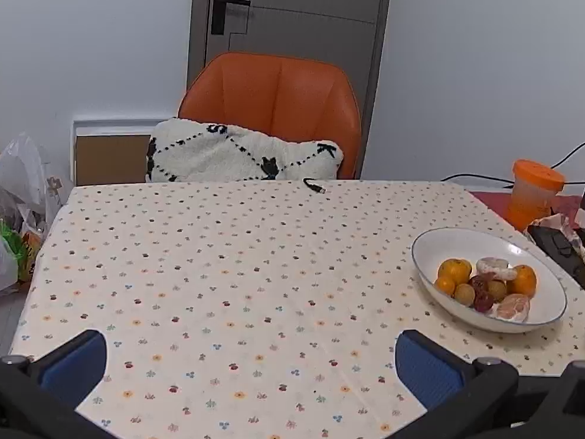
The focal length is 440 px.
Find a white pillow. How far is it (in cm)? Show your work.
Position in the image: (186, 150)
Edges: (148, 150), (339, 148)
Apparent size = √((339 − 148)² + (150 − 148)²) = 191 px
Real size ≈ 47.2 cm
Distance = focal length × real size / apparent size = 440 × 47.2 / 191 = 108.7 cm
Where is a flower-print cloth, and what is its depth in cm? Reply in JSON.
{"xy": [252, 310], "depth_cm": 43.5}
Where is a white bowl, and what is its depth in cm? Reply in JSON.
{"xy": [432, 246], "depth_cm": 52.8}
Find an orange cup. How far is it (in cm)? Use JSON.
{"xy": [538, 185], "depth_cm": 63.1}
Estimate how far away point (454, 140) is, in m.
1.480
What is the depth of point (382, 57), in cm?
189.5
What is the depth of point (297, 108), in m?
1.139
